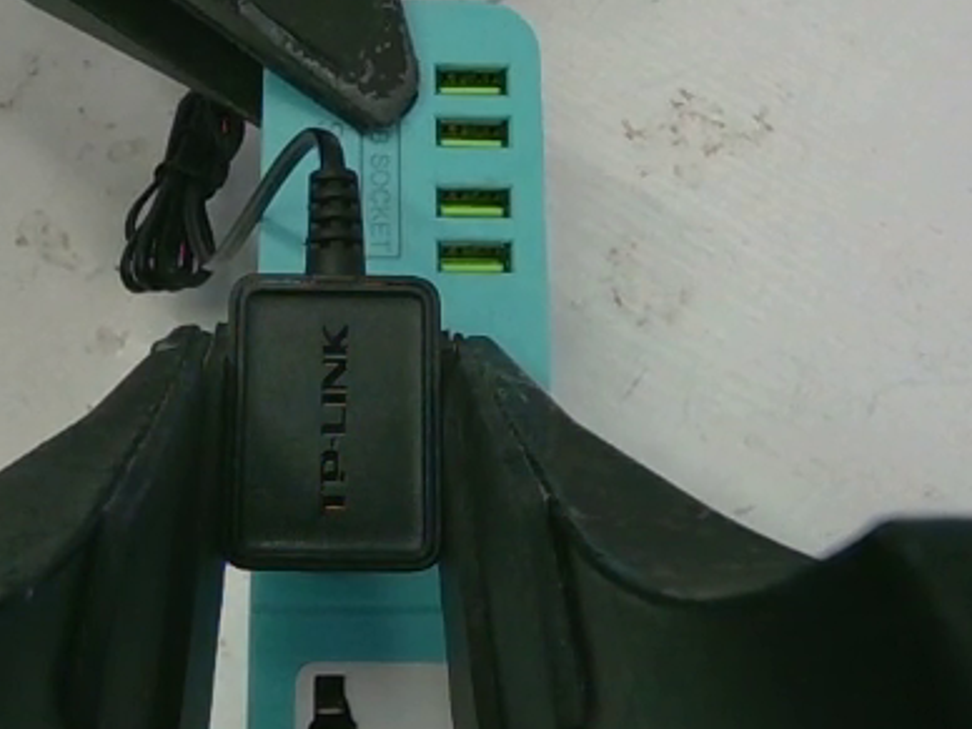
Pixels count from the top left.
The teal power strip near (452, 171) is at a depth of 18.4 cm.
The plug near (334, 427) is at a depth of 12.6 cm.
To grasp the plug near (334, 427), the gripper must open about 2.4 cm.
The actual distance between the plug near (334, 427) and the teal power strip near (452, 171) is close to 6.9 cm.
